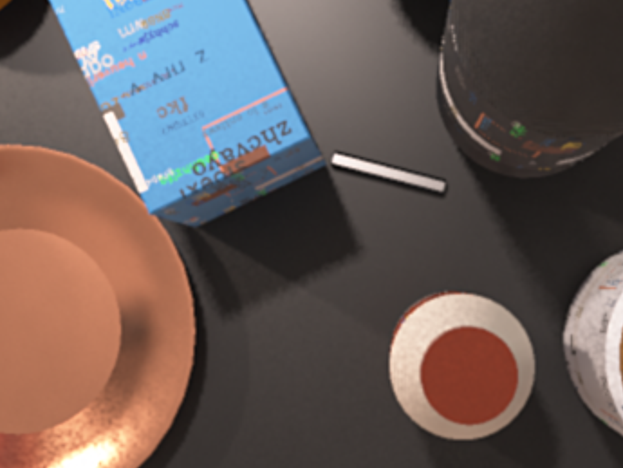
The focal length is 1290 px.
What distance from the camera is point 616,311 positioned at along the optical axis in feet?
1.377

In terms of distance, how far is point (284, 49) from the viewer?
0.540 meters

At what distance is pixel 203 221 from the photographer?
0.532 meters

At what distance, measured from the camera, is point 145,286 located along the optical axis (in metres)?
0.528

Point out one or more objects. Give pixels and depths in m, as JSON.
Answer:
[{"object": "bottle", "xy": [461, 365], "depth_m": 0.393}]
